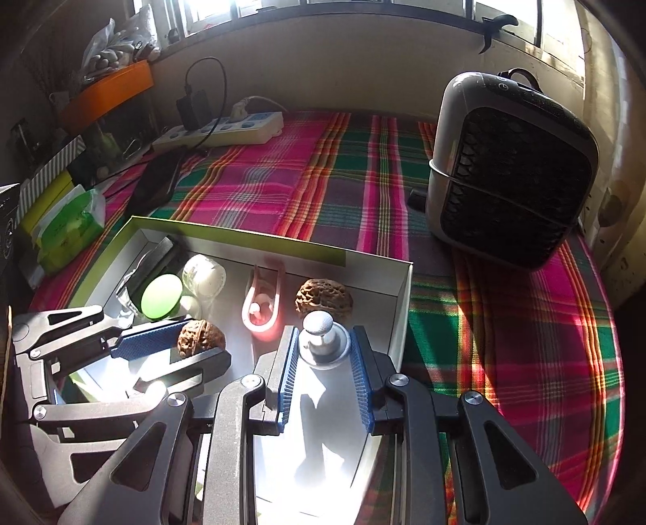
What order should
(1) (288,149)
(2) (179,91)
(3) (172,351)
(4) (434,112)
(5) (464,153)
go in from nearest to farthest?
(5) (464,153) < (3) (172,351) < (1) (288,149) < (4) (434,112) < (2) (179,91)

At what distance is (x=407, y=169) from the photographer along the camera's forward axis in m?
0.253

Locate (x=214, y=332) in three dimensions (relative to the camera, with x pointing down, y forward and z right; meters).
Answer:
(0.035, 0.129, -0.060)

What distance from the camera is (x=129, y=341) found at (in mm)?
101

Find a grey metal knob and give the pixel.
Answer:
(323,341)

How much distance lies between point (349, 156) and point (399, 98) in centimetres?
20.7

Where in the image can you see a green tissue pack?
(66, 230)

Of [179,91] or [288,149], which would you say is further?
[179,91]

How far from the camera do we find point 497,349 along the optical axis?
128mm

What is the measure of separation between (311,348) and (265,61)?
485 millimetres

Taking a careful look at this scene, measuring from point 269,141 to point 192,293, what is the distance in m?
0.262

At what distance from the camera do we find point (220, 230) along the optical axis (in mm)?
157

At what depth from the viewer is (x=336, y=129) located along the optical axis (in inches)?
12.91

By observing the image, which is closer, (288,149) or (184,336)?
(184,336)

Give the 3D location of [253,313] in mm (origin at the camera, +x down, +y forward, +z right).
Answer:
(24, 139, -39)

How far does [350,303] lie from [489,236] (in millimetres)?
111

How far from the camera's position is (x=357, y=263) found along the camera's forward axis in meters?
0.142

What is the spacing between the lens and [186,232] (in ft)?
0.566

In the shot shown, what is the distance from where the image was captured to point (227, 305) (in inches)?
6.32
